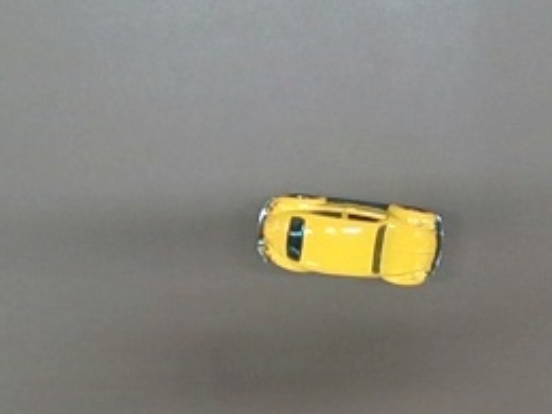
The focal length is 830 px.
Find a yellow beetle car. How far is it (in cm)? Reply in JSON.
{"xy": [349, 240], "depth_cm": 48.6}
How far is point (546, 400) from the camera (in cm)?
54.1
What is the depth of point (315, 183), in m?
0.511
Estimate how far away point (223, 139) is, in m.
0.505
